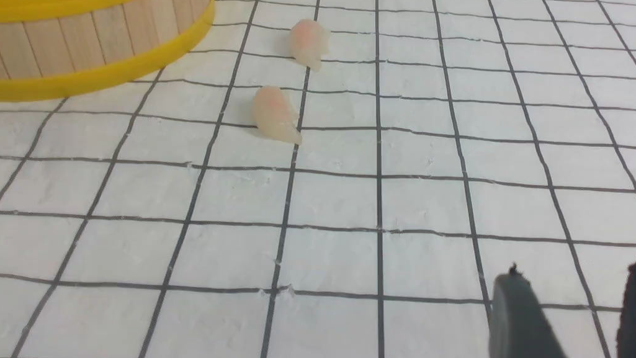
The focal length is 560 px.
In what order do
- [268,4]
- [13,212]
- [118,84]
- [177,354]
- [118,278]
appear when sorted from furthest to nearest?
[268,4] → [118,84] → [13,212] → [118,278] → [177,354]

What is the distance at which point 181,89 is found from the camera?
0.37 m

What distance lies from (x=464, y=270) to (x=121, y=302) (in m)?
0.16

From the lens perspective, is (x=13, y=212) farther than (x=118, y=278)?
Yes

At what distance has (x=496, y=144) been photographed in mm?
335

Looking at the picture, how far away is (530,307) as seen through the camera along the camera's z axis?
0.09m

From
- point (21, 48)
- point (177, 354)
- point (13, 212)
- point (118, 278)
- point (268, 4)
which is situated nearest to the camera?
point (177, 354)

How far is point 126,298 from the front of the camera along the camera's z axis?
0.26 m

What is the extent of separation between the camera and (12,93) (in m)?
0.36

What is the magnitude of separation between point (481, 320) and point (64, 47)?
281 millimetres

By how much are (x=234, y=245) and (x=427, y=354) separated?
0.11m

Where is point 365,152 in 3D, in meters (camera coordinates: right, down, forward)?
(0.028, -0.016, 0.329)

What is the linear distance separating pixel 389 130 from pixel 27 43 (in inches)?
8.51

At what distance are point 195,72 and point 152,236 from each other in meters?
0.14

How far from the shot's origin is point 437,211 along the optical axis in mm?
295

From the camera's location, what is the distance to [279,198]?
0.30 meters

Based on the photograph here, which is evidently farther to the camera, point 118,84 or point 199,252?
point 118,84

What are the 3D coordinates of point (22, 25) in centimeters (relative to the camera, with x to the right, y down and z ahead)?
(-16.5, -8.6, 33.1)

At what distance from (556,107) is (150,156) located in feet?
0.84

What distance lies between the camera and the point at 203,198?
0.30 metres

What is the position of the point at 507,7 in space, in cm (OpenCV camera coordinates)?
(15.8, -14.4, 46.4)

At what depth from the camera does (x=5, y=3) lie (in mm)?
321
